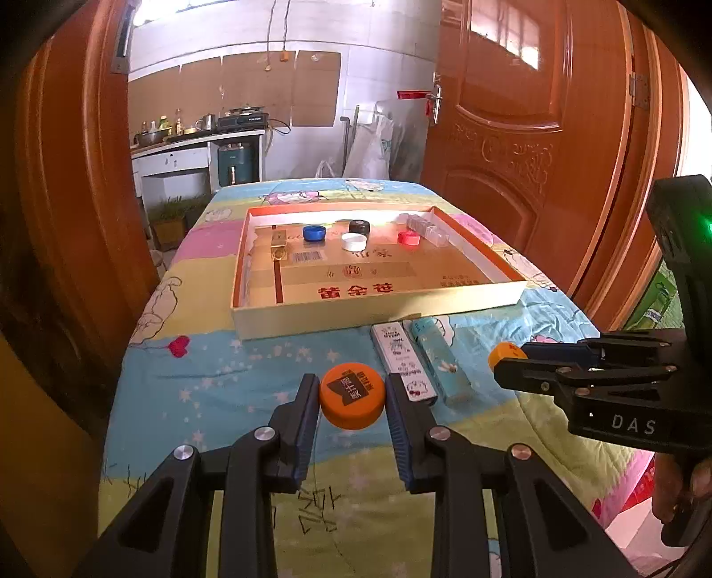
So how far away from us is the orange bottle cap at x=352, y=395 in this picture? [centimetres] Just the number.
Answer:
11.3
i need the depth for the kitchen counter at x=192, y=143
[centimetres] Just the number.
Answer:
116.0
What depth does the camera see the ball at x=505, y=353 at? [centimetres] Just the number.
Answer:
15.6
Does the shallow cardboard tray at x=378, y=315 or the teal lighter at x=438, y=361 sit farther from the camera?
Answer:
shallow cardboard tray
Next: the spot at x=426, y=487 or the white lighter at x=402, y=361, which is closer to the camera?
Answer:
spot at x=426, y=487
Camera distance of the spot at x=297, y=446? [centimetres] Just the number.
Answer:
7.4
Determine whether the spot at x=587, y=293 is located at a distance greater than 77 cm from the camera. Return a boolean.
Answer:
False
